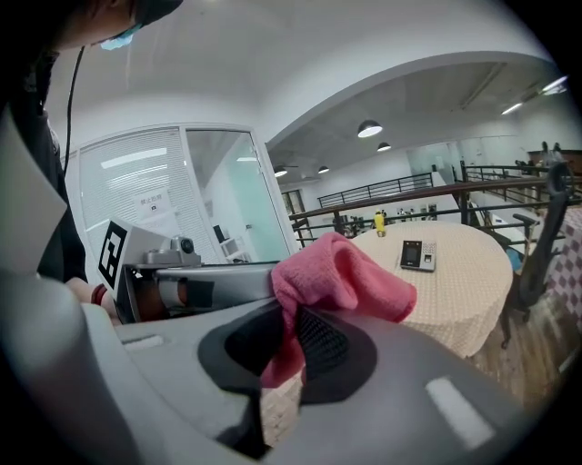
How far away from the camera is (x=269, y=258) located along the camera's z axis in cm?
274.5

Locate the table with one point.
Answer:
(474, 281)

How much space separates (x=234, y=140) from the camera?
5.843 feet

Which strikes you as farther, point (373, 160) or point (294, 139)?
point (373, 160)

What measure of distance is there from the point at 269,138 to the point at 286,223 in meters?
1.465

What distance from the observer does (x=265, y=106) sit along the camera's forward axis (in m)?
1.858

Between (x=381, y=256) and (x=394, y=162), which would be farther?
(x=394, y=162)

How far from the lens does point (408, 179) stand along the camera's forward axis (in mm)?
5598

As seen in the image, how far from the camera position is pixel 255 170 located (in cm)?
211.2

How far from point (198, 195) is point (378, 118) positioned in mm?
6603

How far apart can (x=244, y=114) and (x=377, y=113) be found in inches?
203.15

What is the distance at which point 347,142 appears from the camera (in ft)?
18.153

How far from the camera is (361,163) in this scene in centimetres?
680.8

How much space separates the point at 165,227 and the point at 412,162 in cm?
905.6

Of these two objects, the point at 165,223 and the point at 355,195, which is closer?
the point at 165,223

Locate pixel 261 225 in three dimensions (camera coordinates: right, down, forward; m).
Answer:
(-0.579, -0.086, 2.523)

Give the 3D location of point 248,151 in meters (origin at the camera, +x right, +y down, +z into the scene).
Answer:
(-0.721, -1.308, 2.028)

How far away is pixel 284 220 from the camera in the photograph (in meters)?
2.243
